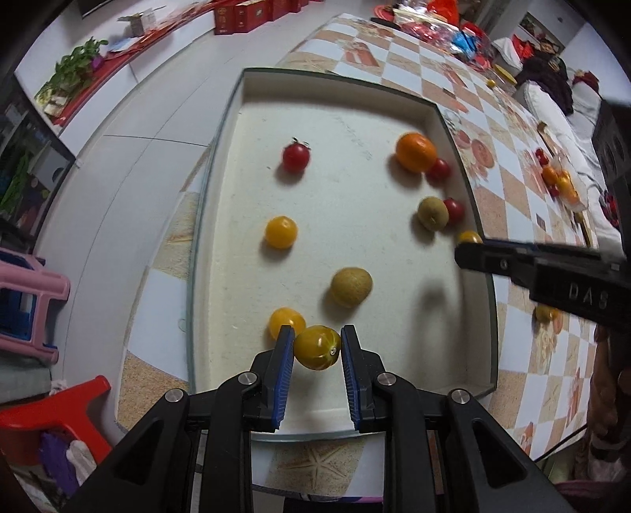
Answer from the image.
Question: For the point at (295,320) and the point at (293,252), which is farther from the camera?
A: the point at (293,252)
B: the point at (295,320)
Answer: A

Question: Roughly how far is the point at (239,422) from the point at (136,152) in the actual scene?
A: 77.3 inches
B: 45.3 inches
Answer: B

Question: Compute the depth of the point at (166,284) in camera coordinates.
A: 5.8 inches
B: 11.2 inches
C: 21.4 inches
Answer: A

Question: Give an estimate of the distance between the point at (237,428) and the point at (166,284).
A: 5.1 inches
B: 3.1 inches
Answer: A

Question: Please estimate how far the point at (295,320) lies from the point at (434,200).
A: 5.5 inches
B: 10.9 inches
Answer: A

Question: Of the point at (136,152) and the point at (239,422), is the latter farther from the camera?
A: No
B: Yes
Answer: A

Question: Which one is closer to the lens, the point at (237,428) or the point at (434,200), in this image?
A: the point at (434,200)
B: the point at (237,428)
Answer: B

